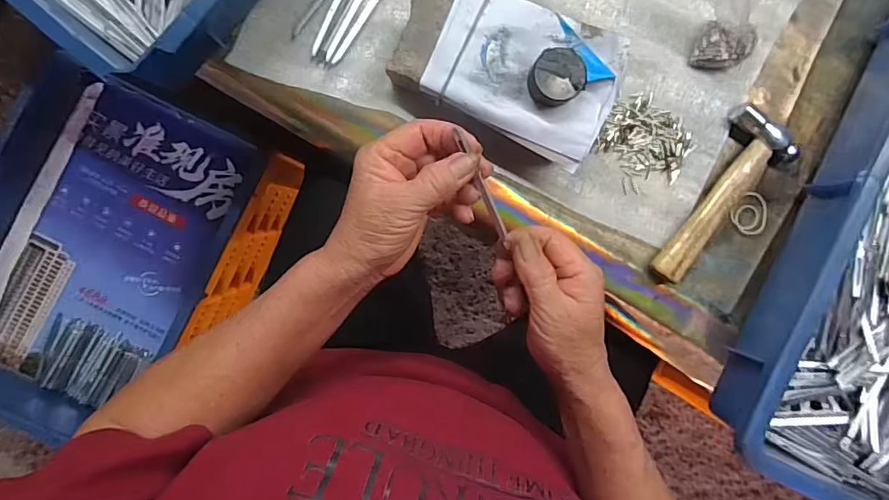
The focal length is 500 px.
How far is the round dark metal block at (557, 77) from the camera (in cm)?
36.4
